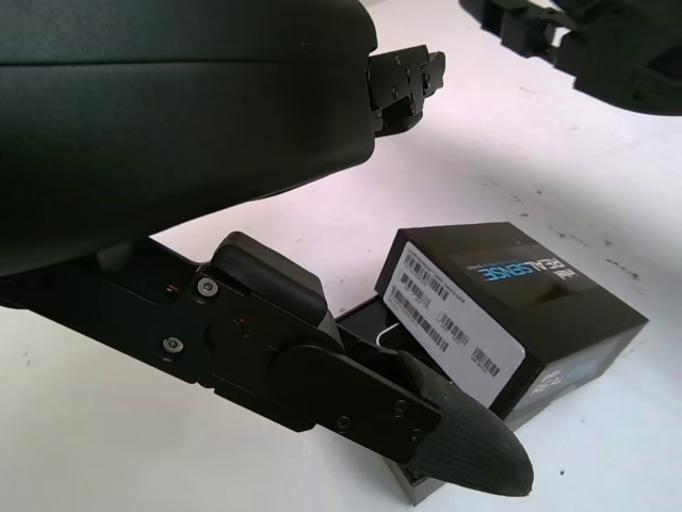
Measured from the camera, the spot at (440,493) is 19.8 cm away.
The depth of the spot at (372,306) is 24.3 cm.
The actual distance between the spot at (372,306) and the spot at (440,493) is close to 9.9 cm.
